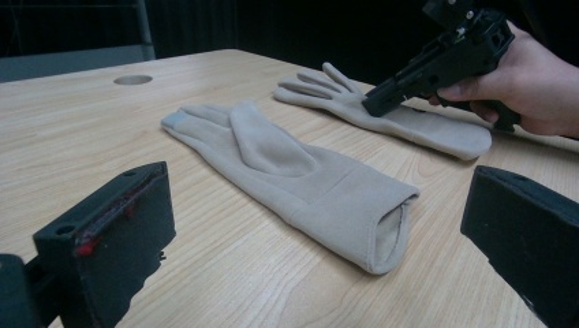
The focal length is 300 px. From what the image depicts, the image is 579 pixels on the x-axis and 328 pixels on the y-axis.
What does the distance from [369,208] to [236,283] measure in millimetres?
102

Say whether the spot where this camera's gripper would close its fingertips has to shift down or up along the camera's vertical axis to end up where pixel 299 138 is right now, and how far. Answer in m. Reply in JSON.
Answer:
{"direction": "up", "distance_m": 0.032}

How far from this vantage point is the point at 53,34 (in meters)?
1.23

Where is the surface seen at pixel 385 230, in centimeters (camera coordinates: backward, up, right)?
(-18.6, -4.1, 6.0)

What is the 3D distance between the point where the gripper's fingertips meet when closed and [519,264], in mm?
65

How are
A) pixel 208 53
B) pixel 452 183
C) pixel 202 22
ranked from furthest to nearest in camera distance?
pixel 202 22
pixel 208 53
pixel 452 183

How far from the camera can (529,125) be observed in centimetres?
28.7

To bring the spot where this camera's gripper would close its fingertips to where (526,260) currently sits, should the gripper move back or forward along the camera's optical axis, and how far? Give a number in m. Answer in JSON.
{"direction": "back", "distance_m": 0.045}

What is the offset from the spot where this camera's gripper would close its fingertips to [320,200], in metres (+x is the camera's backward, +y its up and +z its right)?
(-0.095, -0.018, 0.012)

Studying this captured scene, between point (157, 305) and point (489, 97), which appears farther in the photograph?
point (489, 97)

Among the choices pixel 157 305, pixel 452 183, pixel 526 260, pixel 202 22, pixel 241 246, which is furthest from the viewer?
pixel 202 22

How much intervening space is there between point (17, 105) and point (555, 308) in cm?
44.7

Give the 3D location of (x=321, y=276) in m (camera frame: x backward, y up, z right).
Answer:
(-0.156, -0.059, 0.017)

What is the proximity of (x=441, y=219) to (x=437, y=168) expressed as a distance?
0.226 feet

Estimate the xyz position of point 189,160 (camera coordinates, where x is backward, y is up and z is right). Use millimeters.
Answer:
(-246, 3, -83)

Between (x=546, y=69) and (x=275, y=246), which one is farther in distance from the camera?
(x=546, y=69)

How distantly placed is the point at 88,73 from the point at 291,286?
456mm

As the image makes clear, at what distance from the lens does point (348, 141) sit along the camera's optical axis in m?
0.29

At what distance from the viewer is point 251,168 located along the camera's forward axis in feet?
0.79

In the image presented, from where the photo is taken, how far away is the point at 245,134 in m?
0.25

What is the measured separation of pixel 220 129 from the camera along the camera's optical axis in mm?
269

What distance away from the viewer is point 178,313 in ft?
0.44

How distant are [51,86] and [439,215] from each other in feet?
1.53

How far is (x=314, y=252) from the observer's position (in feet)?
0.56

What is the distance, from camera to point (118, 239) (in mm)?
67

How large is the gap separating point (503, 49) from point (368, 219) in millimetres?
198

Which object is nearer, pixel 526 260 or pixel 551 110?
pixel 526 260
